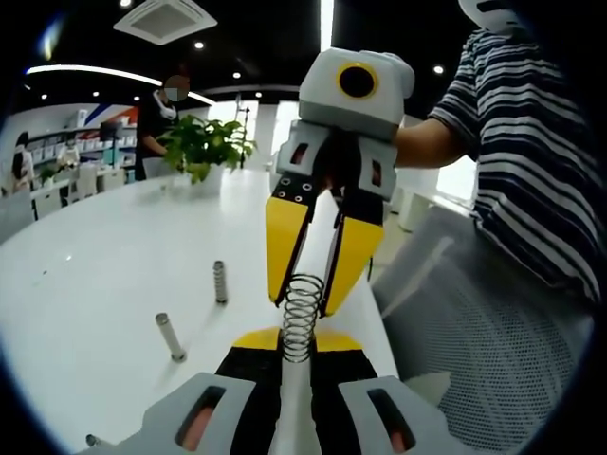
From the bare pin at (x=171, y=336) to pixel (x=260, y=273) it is 0.184 m.
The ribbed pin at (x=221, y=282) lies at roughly 0.216 m from the camera.
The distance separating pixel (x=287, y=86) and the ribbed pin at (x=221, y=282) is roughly 4.744 m.
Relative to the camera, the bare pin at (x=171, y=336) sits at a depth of 0.128 m.
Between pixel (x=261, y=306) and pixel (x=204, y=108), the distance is 5.708 m.
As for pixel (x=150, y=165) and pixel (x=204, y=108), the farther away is pixel (x=204, y=108).
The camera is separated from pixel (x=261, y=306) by 0.235 m.
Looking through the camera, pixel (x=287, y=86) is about 3.569 m away.
